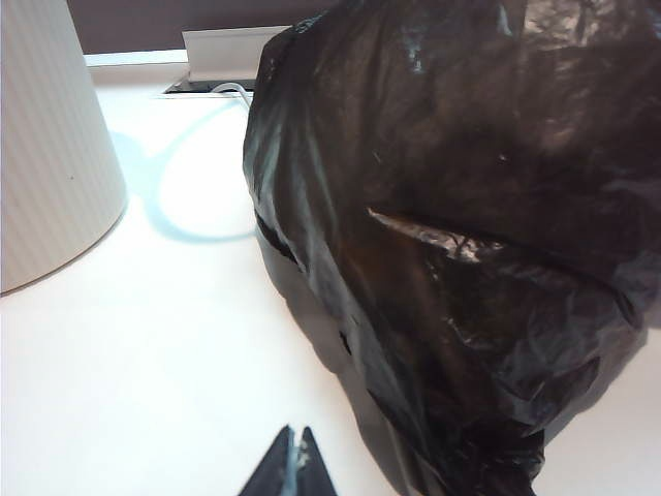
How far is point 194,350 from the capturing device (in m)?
0.26

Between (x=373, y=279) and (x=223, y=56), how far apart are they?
2.017 ft

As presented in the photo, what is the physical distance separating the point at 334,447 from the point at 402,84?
0.16 m

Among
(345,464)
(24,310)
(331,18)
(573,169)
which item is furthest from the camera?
(24,310)

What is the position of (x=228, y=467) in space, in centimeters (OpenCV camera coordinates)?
(-4.7, 9.7, 20.8)

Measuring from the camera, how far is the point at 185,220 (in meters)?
0.38

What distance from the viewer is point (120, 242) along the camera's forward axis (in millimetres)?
359

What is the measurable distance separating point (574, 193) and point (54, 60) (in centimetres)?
30.7

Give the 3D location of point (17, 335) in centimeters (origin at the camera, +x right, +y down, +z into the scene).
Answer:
(-19.5, 5.4, 28.8)

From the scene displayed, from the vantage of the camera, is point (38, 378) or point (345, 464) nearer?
point (345, 464)

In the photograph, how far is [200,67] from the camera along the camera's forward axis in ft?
2.28

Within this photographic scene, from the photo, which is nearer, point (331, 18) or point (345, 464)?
point (345, 464)

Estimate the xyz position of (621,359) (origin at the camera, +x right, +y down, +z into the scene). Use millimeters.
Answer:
(133, 53, 220)

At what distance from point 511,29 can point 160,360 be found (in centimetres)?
23.0

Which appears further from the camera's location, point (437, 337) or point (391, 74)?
point (391, 74)

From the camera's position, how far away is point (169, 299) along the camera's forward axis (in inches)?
11.87

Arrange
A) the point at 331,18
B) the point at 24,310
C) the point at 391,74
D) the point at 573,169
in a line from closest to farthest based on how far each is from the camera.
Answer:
the point at 573,169 → the point at 391,74 → the point at 331,18 → the point at 24,310

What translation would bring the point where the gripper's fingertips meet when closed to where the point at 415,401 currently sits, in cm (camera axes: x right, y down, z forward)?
(3.5, 1.3, 5.8)

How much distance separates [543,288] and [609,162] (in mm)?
42

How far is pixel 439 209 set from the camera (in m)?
0.15

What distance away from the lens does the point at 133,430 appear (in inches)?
8.95

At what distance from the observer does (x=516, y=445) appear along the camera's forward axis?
0.16 meters

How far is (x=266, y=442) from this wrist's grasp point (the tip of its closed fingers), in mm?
132

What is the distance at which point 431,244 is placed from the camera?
152mm

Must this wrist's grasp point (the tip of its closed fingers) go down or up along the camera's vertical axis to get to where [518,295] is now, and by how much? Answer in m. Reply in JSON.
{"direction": "up", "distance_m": 0.022}

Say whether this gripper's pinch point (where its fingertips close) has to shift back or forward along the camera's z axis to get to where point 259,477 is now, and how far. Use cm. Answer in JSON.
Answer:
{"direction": "back", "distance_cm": 1.9}

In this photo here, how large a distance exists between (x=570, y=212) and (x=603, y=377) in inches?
5.12
